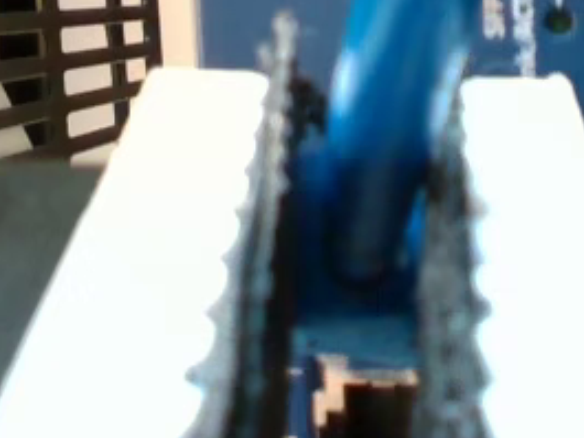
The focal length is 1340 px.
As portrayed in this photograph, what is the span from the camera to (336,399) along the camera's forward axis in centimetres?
12.4

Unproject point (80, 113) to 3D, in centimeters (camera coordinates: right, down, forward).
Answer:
(-7.4, -3.7, 47.6)

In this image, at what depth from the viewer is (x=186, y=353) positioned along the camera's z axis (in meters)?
0.074

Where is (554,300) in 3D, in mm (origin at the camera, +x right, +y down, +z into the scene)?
(15, 5, 77)

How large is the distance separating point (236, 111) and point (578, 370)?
1.48 inches

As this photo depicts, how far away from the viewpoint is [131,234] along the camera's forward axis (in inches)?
3.34

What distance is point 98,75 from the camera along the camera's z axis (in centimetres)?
49.2

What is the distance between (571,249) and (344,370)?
4.5 centimetres

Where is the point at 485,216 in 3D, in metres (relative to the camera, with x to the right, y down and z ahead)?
(0.012, 0.000, 0.085)

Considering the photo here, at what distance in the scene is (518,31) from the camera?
112 mm

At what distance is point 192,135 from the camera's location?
0.316ft

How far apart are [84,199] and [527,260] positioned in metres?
0.029

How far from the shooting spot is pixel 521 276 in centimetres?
8.0

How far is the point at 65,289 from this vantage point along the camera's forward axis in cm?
8.0

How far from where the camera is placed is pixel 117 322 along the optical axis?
7.7cm

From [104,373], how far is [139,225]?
1.5 centimetres
